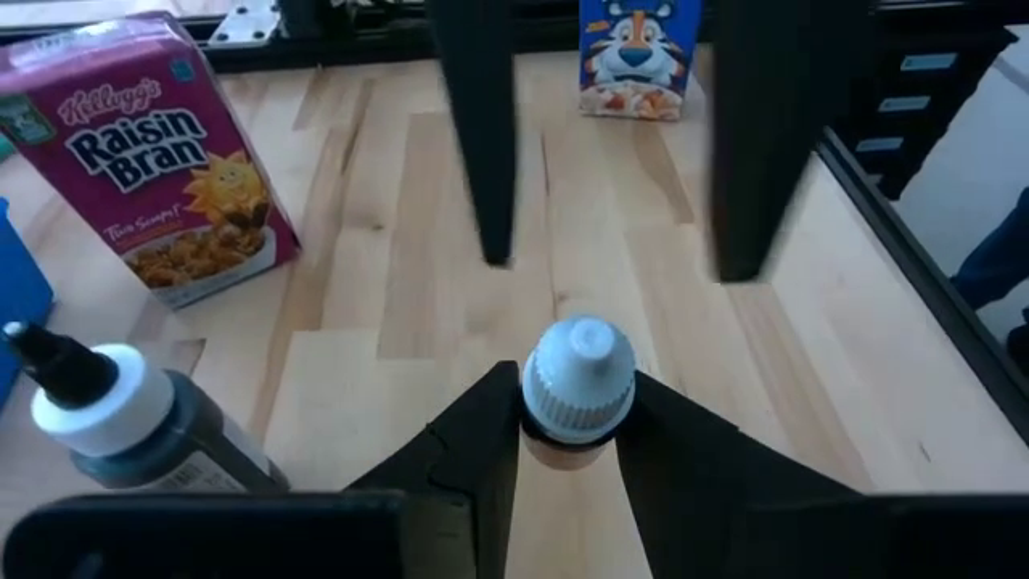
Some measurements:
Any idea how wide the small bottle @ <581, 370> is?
1.9 cm
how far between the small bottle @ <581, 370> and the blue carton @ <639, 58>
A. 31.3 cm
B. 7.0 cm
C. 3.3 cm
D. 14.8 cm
A.
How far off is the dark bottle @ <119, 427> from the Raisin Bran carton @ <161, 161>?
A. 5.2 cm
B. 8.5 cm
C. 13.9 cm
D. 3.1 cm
C.
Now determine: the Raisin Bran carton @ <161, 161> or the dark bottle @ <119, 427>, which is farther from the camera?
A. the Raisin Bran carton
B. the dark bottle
A.
